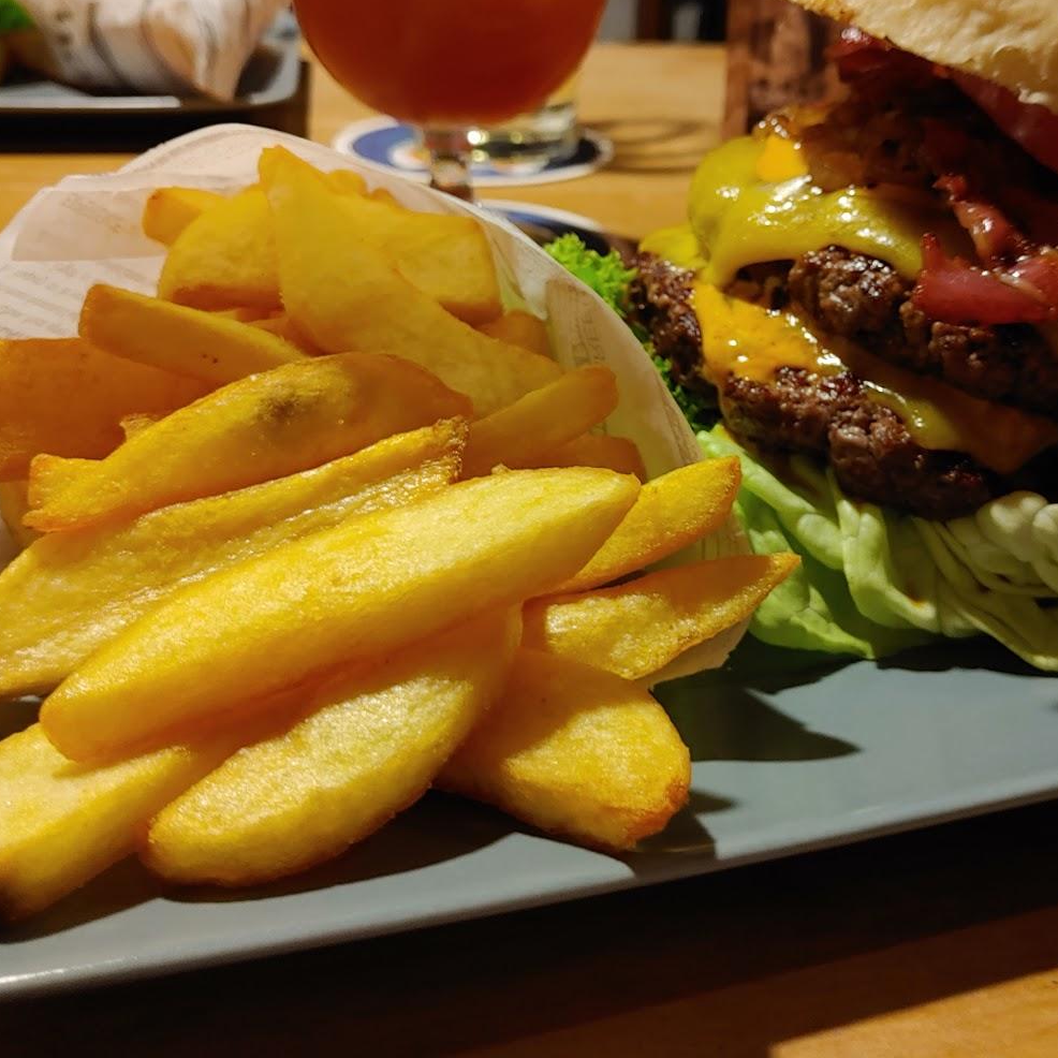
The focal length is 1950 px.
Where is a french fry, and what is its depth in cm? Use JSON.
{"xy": [335, 602], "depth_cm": 28.5}
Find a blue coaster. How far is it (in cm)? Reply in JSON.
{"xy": [412, 162], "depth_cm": 62.7}
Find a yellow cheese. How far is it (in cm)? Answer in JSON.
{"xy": [797, 214], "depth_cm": 38.5}
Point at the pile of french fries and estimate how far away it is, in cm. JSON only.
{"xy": [287, 564], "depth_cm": 29.1}
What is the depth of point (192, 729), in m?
0.288
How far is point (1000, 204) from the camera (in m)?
0.365
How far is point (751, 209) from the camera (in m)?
0.392
